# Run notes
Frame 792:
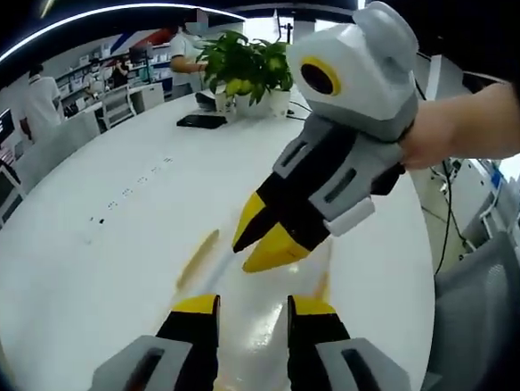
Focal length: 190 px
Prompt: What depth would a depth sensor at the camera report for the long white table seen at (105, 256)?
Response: 20.3 cm.

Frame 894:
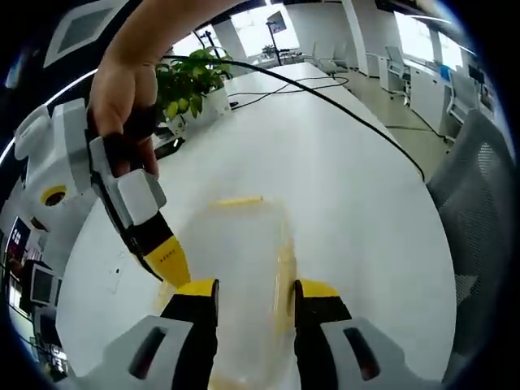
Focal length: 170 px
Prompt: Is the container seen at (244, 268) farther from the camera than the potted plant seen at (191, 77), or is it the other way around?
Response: The potted plant.

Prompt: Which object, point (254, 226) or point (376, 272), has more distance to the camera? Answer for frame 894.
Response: Point (254, 226).

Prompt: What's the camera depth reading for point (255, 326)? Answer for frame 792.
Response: 16.5 cm.

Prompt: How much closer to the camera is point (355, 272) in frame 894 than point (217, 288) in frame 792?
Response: 3.9 cm.

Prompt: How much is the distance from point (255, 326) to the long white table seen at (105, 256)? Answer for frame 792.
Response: 23.9 cm.

